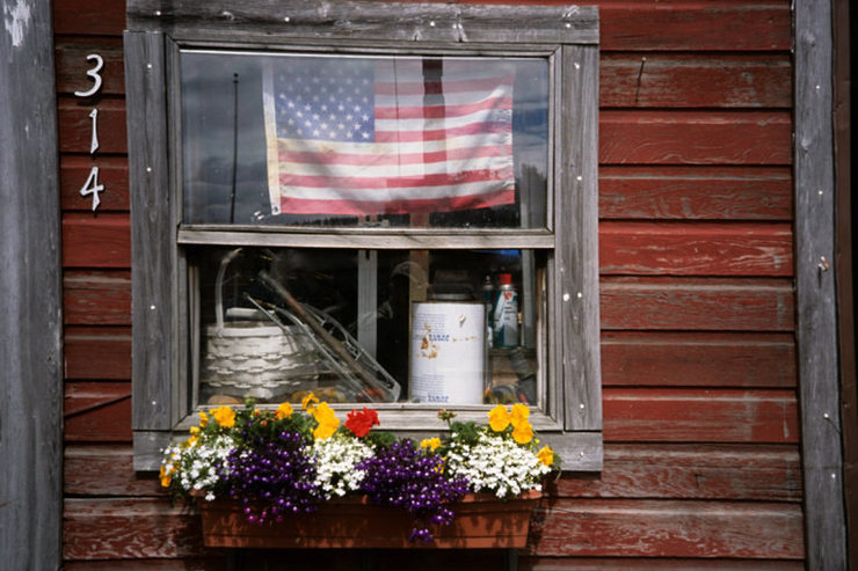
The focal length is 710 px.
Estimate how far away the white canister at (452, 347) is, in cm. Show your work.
Opposite edges: (447, 301), (447, 405)
True span: about 38.5 cm
Span in pixels = 405 - 301 = 104 px
Distance from the camera = focal length * true span / span in pixels = 710 * 38.5 / 104 = 262.8 cm
